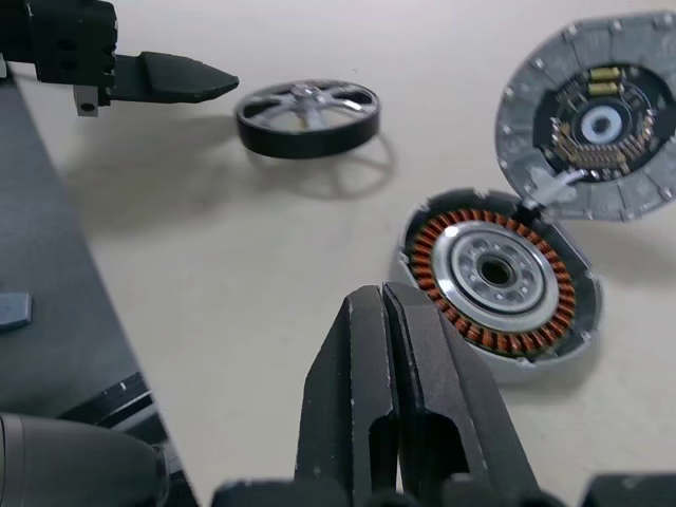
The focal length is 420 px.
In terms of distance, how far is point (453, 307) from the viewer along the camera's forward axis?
17.4 cm

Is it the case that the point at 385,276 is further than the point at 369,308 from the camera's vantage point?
Yes

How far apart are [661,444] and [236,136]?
0.257 metres

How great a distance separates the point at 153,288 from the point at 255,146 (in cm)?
8.8

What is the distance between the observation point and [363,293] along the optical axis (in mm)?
88

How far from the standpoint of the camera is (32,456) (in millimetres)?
341

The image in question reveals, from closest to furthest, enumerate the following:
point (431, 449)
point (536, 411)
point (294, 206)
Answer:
point (431, 449) → point (536, 411) → point (294, 206)

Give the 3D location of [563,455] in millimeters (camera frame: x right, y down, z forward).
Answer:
(91, 80, 162)

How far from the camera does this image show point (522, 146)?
20.1 centimetres

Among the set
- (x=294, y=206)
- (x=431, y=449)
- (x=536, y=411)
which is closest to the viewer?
(x=431, y=449)

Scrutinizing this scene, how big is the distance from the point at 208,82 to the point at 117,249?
111 millimetres

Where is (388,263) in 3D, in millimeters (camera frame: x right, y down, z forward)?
(28, 6, 205)

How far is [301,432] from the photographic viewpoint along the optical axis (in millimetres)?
62

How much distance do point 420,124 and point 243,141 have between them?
0.123 meters

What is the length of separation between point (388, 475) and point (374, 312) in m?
0.029

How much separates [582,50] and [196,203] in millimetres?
194

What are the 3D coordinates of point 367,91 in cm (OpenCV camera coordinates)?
(2.0, -9.2, 23.7)

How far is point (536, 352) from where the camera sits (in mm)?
168

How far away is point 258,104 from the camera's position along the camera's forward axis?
0.233 m

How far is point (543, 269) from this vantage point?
189mm

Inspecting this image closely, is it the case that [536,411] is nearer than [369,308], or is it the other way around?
[369,308]

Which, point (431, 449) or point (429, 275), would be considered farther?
point (429, 275)

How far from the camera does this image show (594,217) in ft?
0.642
